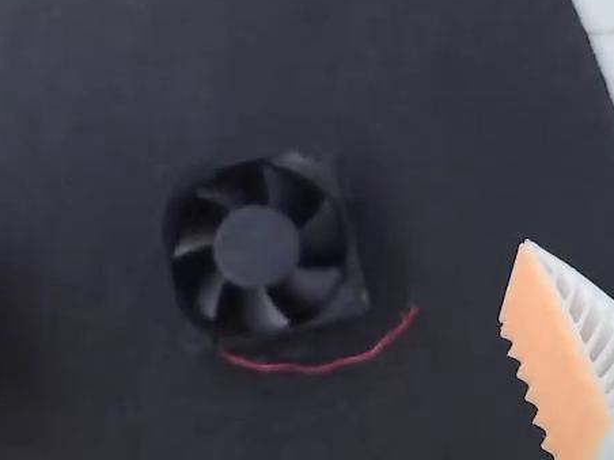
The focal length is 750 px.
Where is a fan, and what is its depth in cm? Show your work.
Position in the image: (260, 242)
Edge pixels: (171, 270), (350, 225)
Size in pixels = sqrt((350 - 171)^2 + (270 - 225)^2) = 185 px
Actual size ≈ 9.1 cm
Depth = focal length * actual size / size in pixels = 750 * 9.1 / 185 = 36.9 cm
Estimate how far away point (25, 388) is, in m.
0.375
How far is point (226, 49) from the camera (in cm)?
45.0
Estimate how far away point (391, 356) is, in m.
0.363
